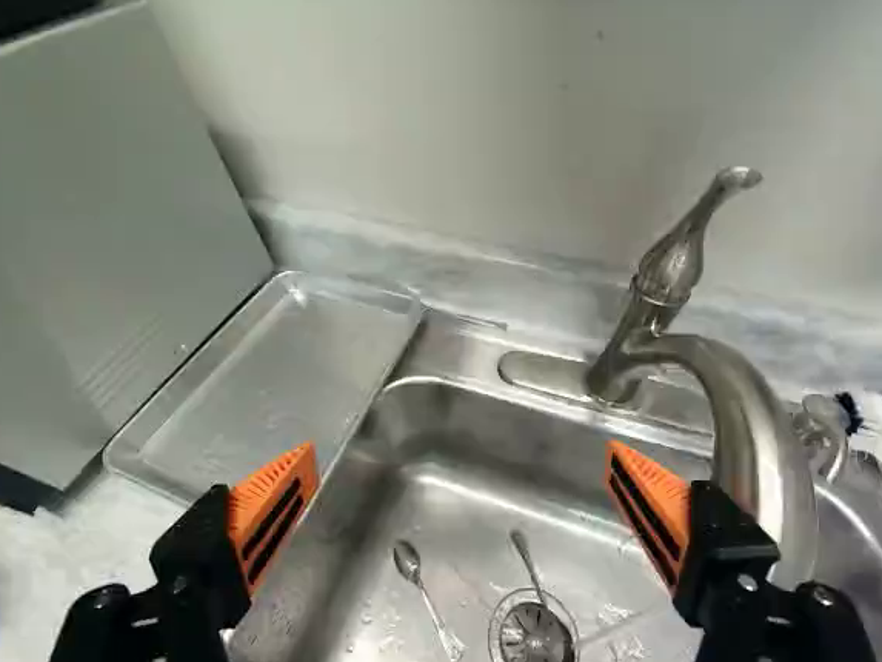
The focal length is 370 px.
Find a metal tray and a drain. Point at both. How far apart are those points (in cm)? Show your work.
Metal tray: at (288, 374), depth ~ 46.0 cm
Drain: at (531, 635), depth ~ 46.8 cm
Gap across the image ~ 45.6 cm
Depth gap = 46.8 - 46.0 = 0.8 cm
Total distance = sqrt(gap across the image**2 + depth gap**2) = sqrt(45.6**2 + 0.8**2) = 45.6 cm
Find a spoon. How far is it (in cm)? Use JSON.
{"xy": [405, 555], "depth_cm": 51.1}
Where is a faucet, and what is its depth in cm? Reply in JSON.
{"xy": [761, 459], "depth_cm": 17.4}
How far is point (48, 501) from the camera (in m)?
0.357
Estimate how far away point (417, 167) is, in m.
0.409
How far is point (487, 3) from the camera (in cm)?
28.5
